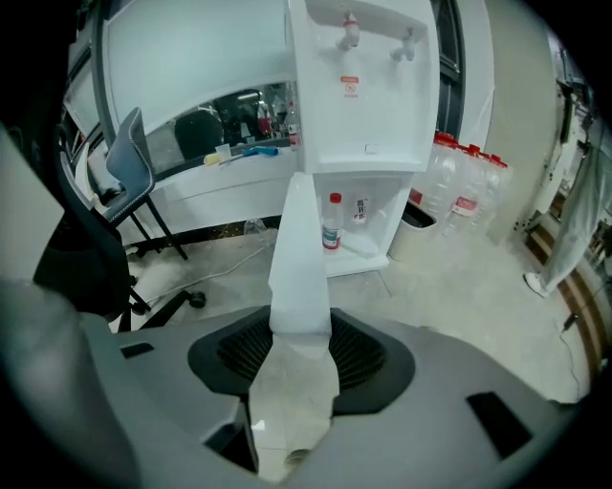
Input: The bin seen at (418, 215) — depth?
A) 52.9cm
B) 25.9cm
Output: A
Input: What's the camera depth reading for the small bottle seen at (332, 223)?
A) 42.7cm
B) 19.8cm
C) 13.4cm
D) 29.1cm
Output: A
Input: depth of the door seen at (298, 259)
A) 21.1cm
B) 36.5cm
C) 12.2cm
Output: C
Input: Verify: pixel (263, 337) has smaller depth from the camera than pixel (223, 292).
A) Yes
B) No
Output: A
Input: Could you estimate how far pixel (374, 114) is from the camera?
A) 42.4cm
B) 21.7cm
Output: B
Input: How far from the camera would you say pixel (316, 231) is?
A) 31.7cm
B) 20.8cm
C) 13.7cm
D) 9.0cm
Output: C
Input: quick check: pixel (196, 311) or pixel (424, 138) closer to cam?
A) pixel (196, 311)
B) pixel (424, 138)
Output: B
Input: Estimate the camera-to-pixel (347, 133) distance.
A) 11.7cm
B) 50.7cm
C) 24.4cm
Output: C
